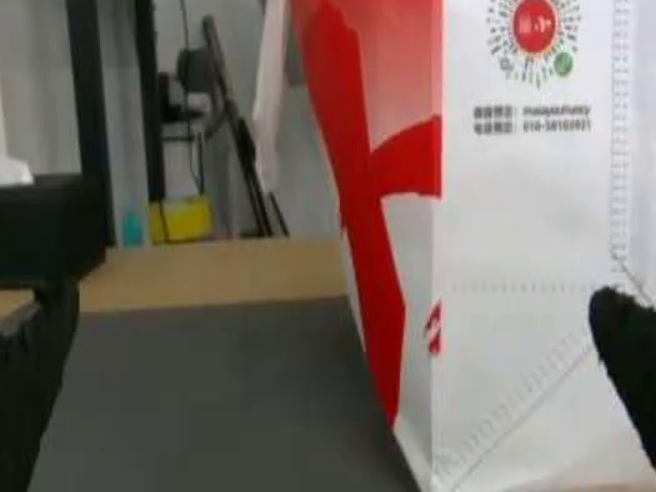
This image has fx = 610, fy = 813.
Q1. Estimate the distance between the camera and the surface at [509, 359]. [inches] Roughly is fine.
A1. 12 inches

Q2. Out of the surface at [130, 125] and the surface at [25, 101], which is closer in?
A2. The surface at [25, 101]

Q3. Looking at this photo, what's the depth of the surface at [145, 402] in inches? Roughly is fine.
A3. 18 inches

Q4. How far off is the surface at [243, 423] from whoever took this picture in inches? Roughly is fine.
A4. 17 inches

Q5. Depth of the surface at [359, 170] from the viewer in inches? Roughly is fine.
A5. 13 inches

